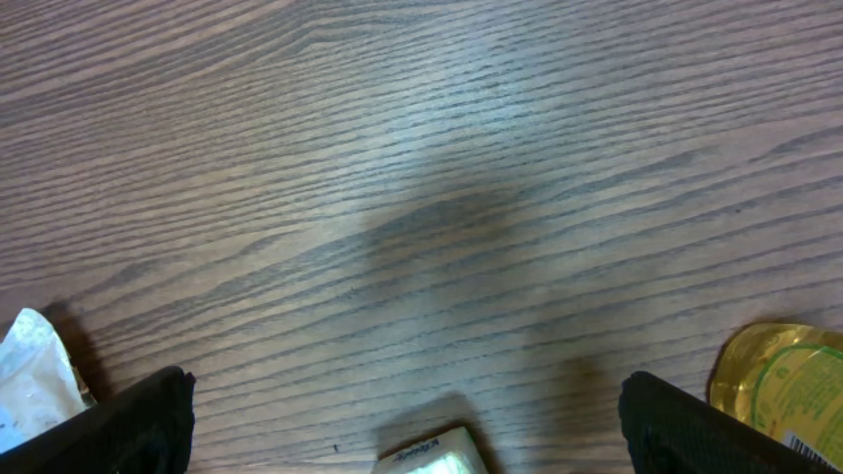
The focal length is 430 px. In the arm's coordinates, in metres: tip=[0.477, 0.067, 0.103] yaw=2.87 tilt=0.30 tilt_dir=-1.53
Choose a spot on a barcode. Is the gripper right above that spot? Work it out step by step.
Barcode: at (814, 454)
Where the gripper would land: (440, 278)
Error right in the picture ≈ 0.122 m
Error up in the picture ≈ -0.040 m
Picture right, in the arm's axes = (cos(yaw), sin(yaw)) = (cos(2.87), sin(2.87)) = (-0.963, 0.268)
Picture up, in the arm's axes = (-sin(yaw), cos(yaw)) = (-0.268, -0.963)
Move = error right * picture right + error up * picture up = 0.122 * (-0.963, 0.268) + (-0.040) * (-0.268, -0.963) = (-0.107, 0.071) m
Target = tip + move = (0.477, 0.067) + (-0.107, 0.071) = (0.370, 0.138) m
Distance to move = sqrt((-0.107)^2 + 0.071^2) = 0.128 m
Lined up (within 0.02 m)? 0.128 >= 0.02, so no
